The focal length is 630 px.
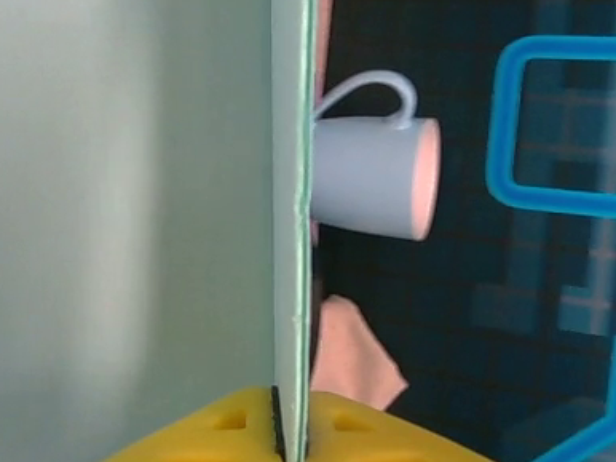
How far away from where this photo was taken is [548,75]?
0.47 metres

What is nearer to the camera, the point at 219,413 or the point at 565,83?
the point at 219,413

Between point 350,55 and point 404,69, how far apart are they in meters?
0.05

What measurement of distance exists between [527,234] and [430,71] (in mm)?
150

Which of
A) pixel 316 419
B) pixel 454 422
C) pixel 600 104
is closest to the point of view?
pixel 316 419

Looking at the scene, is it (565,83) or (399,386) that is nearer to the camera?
(565,83)

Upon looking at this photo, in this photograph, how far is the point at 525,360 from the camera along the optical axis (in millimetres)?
494

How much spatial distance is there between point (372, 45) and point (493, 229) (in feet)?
0.59

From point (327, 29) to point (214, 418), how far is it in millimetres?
485

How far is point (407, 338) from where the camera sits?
20.53 inches

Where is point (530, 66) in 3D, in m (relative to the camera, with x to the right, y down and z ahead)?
(0.171, -0.127, 0.479)

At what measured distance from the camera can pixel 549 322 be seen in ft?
1.60

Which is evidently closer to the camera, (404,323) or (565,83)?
(565,83)

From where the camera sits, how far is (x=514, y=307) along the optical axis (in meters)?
0.49

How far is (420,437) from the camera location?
0.251ft

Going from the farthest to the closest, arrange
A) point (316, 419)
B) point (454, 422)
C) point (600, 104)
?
point (454, 422), point (600, 104), point (316, 419)

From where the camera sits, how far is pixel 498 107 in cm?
48.8

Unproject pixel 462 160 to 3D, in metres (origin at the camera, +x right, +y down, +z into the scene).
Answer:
(0.122, -0.056, 0.499)

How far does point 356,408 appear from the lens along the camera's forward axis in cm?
8.4

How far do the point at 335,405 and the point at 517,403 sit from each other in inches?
17.91

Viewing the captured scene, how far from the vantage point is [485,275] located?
49.9 cm

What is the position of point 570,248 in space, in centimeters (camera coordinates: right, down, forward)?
(19.8, 1.3, 47.8)

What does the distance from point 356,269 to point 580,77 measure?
229 millimetres
